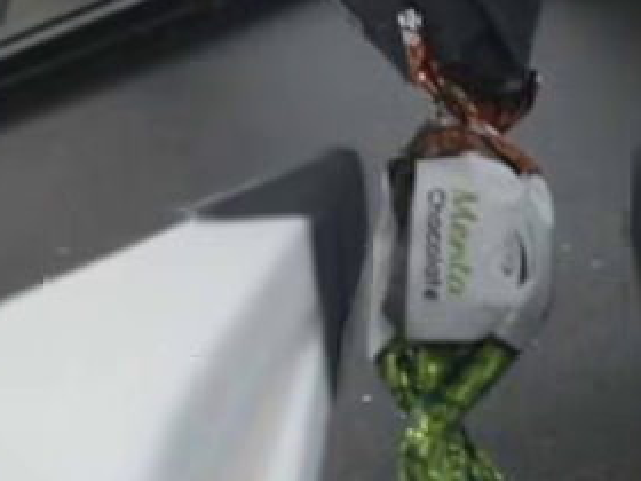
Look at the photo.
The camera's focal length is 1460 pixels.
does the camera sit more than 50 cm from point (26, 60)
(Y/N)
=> Y
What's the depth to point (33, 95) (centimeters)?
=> 65.0 cm
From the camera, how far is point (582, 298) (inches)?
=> 16.7 in
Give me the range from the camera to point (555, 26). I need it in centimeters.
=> 51.3 cm
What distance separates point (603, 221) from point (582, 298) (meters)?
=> 0.030 m
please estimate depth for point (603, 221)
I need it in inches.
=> 17.4 in
